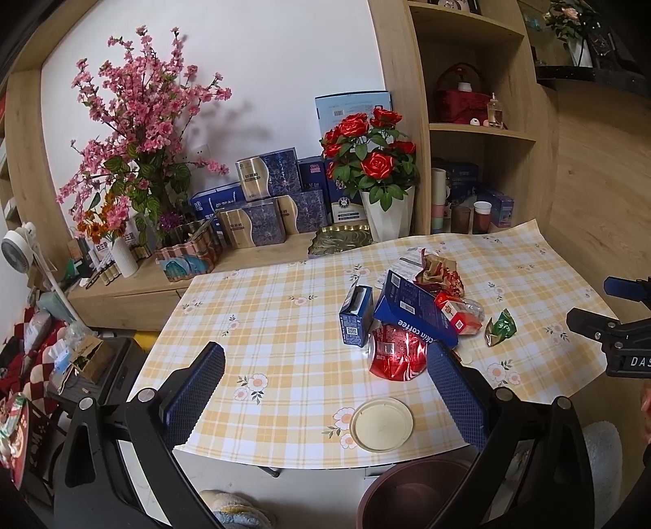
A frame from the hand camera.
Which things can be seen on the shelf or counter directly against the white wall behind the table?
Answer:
There are pink flowers, red flowers in a white vase, a patterned basket and several blue boxes.
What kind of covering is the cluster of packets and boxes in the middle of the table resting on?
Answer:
A checked, floral tablecloth
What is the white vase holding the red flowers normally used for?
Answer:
It is used to hold and display flowers.
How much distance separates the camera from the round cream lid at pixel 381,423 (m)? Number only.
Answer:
0.315
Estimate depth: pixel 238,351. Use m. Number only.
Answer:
0.475
